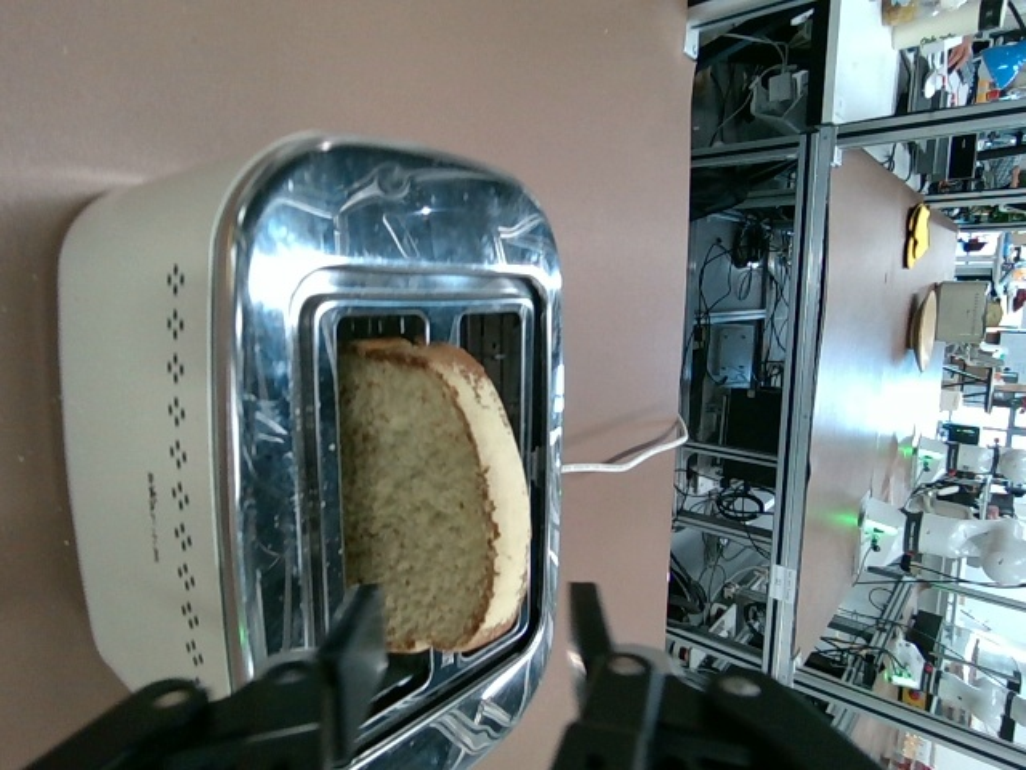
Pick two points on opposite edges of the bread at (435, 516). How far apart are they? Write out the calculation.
Actual size ≈ 9.7 cm
Endpoints: (432, 344), (438, 650)
Size in the image = √((438 - 432)² + (650 - 344)²) = 306 px
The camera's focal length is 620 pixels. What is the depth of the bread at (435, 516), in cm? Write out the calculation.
Distance from the camera = focal length · actual size / size in the image = 620 · 9.7 / 306 = 19.7 cm
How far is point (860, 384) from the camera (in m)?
1.602
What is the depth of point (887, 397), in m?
1.925
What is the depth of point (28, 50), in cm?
26.0
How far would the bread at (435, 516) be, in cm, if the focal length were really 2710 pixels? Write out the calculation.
Distance from the camera = focal length · actual size / size in the image = 2710 · 9.7 / 306 = 85.9 cm
